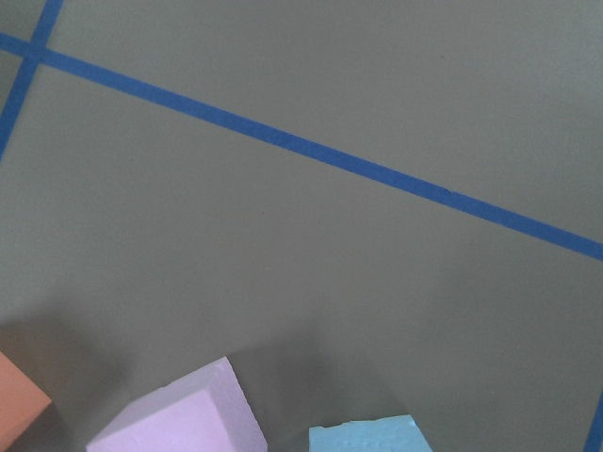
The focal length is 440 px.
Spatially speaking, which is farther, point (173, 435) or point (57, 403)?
point (57, 403)

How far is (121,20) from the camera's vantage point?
0.864 feet

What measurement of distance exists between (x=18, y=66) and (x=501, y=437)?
0.367m

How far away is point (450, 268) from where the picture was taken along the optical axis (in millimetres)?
265

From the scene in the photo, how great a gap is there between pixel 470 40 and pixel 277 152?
0.137 meters

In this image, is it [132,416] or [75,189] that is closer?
[132,416]

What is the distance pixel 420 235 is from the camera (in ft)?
0.869

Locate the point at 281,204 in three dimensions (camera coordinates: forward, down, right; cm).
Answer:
(26.3, -1.4, -1.2)

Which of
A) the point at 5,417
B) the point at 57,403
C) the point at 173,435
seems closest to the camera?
the point at 173,435

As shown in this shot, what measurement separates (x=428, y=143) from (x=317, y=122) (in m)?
0.068

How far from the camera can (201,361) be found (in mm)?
259

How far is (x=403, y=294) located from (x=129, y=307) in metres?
0.164

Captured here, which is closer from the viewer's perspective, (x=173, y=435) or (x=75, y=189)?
(x=173, y=435)

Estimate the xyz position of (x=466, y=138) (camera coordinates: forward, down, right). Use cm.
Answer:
(26.7, -5.4, 10.1)

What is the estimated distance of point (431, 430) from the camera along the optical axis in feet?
0.861

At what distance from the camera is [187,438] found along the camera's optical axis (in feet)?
0.654

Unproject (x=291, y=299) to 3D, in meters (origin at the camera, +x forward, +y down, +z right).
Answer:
(0.262, 0.043, -0.006)

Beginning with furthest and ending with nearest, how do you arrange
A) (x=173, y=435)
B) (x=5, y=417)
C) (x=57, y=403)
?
(x=57, y=403) → (x=5, y=417) → (x=173, y=435)

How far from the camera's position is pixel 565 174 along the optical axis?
0.268m

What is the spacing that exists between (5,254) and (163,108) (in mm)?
127

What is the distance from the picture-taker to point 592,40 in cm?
27.1

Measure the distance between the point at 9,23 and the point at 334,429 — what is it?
12.18 inches

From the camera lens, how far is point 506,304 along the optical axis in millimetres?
265
